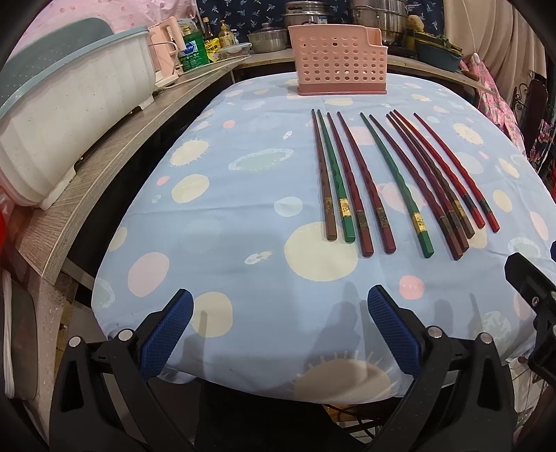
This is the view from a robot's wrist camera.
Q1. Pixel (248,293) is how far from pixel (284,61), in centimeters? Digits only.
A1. 74

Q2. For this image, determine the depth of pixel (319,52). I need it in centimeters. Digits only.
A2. 28

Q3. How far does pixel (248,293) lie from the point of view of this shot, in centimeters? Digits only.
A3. 14

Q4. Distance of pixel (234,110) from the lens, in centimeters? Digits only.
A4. 35

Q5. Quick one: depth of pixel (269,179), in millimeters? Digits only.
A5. 211

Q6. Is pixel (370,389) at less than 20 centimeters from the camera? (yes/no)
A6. yes

